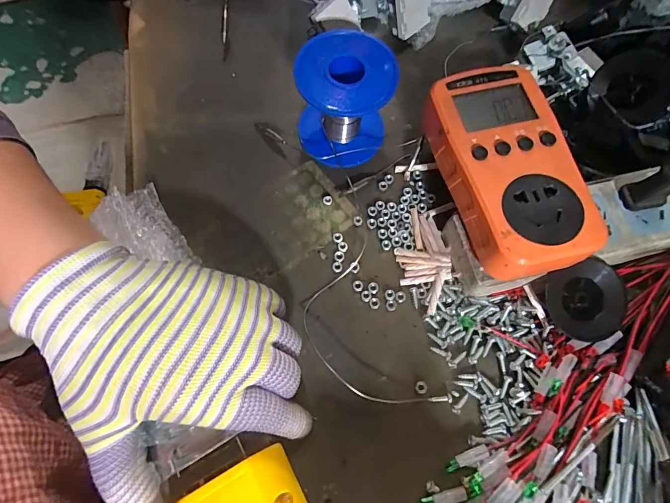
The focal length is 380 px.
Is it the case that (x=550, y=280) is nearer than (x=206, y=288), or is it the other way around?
(x=206, y=288)

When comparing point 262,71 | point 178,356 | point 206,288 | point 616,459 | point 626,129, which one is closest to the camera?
point 178,356

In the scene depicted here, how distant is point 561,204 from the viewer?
20.4cm

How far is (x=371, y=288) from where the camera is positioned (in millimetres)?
254

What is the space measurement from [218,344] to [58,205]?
0.432 ft

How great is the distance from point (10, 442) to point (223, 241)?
0.491 ft

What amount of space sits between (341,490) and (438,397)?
0.078m

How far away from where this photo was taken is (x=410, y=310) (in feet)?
0.827

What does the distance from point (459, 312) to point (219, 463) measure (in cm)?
16.2

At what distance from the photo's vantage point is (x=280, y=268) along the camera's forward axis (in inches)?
10.27

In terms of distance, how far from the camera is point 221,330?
0.601 feet

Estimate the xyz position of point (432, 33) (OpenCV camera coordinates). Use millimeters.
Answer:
(85, -190, 331)

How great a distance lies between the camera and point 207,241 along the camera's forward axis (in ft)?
0.868

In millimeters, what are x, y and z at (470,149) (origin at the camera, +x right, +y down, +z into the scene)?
(77, -58, 217)

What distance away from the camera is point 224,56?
12.38 inches

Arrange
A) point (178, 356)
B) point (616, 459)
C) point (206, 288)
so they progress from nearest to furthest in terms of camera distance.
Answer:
point (178, 356)
point (206, 288)
point (616, 459)

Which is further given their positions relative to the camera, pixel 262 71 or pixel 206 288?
pixel 262 71

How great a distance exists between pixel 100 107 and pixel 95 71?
0.124 meters

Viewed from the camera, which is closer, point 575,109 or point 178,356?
point 178,356

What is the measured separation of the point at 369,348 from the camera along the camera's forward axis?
24.4 cm

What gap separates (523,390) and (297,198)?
19.5cm

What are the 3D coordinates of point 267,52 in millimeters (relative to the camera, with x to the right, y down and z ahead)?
(-59, -175, 335)

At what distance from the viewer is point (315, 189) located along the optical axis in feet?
0.933
